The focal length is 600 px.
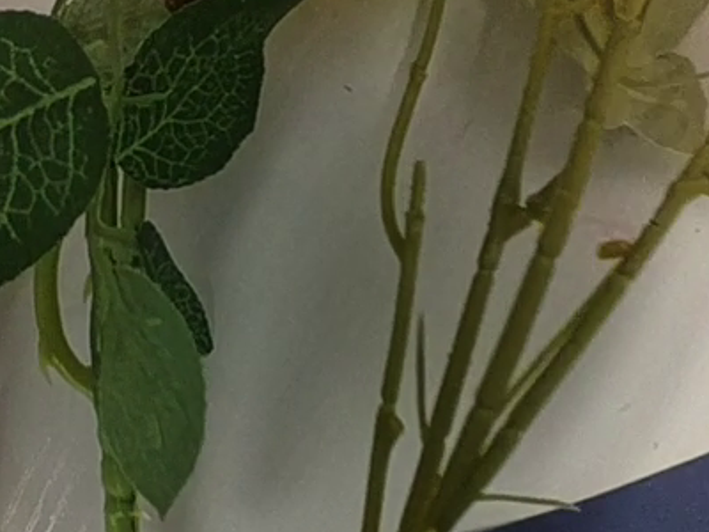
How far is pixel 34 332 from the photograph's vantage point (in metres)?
0.103

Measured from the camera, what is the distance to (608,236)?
11.6 centimetres

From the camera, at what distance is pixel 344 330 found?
109mm

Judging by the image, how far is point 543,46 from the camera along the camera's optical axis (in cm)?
11.8

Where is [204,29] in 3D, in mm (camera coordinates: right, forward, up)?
(-19, 74, 31)

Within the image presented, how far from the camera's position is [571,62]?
0.118 m

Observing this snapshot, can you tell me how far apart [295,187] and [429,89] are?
33mm

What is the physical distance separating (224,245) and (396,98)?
0.043 m

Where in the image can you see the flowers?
(148, 391)

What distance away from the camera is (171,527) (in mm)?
103

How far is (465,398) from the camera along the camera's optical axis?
0.111 meters

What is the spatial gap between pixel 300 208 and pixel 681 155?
0.084m

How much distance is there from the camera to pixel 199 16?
72mm

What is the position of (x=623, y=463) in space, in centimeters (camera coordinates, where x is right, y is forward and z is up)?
(5.7, 11.4, -4.1)

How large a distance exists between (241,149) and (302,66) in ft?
0.066
